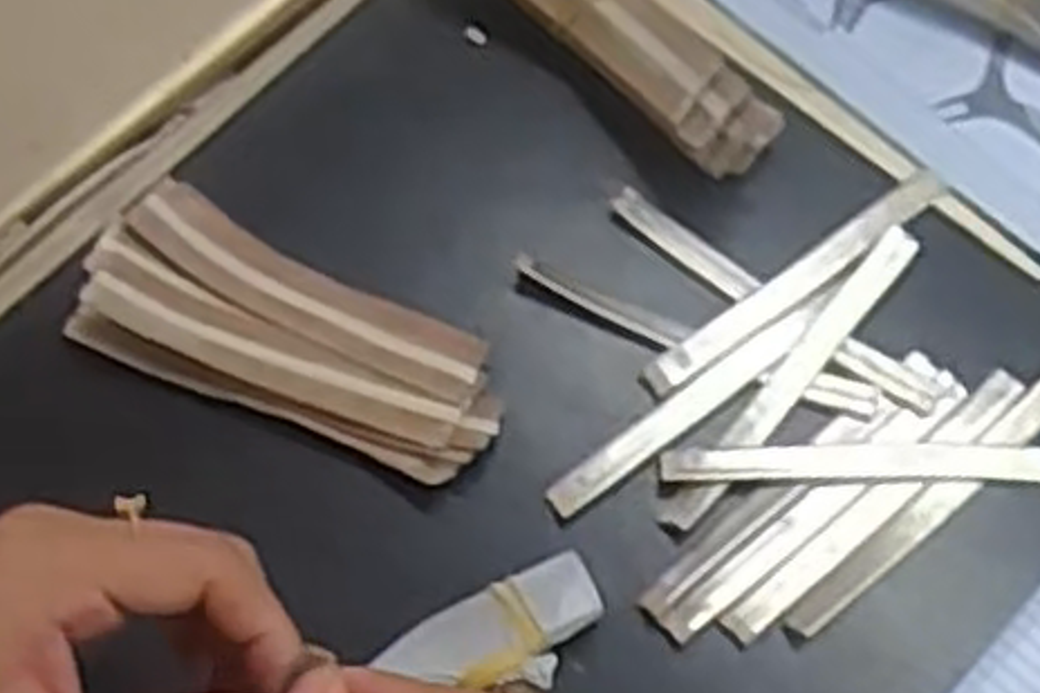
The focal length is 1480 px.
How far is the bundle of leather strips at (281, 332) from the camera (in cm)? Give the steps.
Opposite edges: (95, 241), (487, 451)
Physical span ≈ 14.0 cm
Apparent span = sqrt((487 - 95)^2 + (451 - 241)^2) = 445 px
Distance = focal length * physical span / apparent span = 1480 * 14.0 / 445 = 46.6 cm
